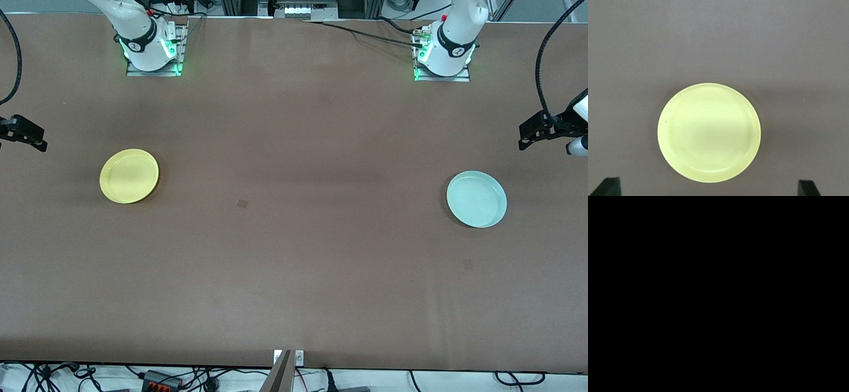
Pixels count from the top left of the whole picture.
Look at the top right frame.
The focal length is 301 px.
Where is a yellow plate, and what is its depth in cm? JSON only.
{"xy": [709, 133], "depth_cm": 55.1}
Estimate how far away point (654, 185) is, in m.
0.569
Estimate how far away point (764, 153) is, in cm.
56.1
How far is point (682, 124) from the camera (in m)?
0.549
